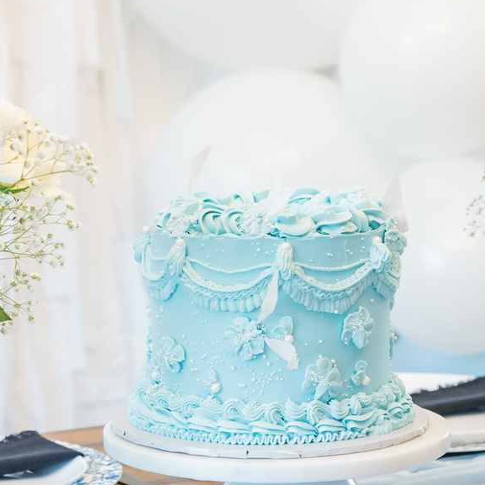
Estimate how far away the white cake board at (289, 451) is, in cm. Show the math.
Edge pixels: (115, 435), (427, 423)
True span: about 33.4 cm
Span in the image = sqrt((427 - 115)^2 + (435 - 423)^2) = 312 px
Focal length: about 1040 px
Distance from the camera = focal length * true span / span in the image = 1040 * 33.4 / 312 = 111.3 cm
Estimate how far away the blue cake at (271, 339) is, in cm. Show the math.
Edge pixels: (128, 410), (414, 412)
True span: about 32.3 cm
Span in the image = sqrt((414 - 128)^2 + (412 - 410)^2) = 286 px
Distance from the camera = focal length * true span / span in the image = 1040 * 32.3 / 286 = 117.5 cm
